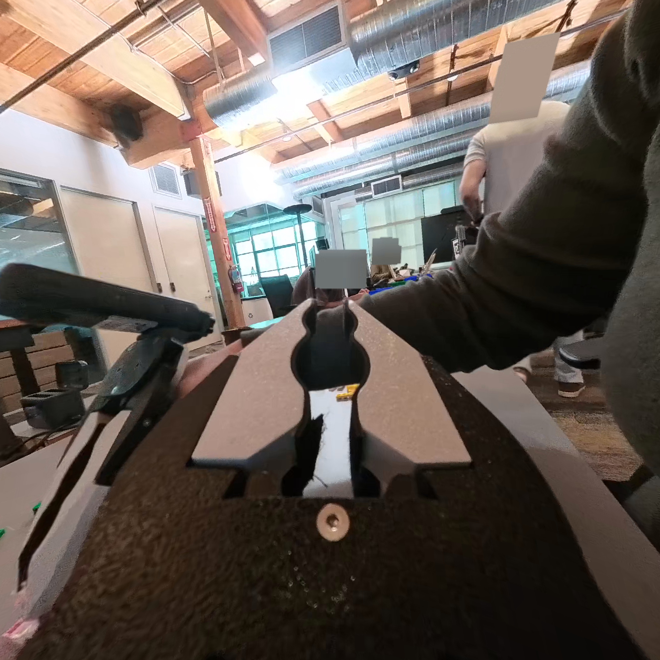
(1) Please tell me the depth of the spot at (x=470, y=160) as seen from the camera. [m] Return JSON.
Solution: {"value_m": 1.352}
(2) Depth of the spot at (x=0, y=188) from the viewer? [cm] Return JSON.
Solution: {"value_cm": 282.5}
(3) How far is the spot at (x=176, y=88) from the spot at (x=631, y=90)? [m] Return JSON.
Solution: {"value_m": 4.525}
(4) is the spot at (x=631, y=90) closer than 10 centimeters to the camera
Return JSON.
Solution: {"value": false}
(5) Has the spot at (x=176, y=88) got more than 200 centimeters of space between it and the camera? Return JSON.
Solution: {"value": true}
